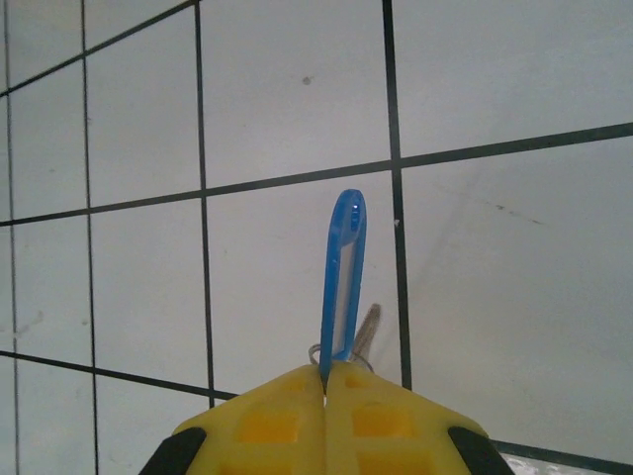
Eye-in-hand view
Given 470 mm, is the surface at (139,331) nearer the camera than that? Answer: Yes.
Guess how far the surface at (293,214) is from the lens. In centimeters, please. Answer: 17 cm.
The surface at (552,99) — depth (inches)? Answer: 5 in.
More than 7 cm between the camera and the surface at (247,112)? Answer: Yes.
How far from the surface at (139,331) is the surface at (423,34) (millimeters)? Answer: 205 mm.
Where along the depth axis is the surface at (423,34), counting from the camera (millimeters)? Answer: 143 mm.
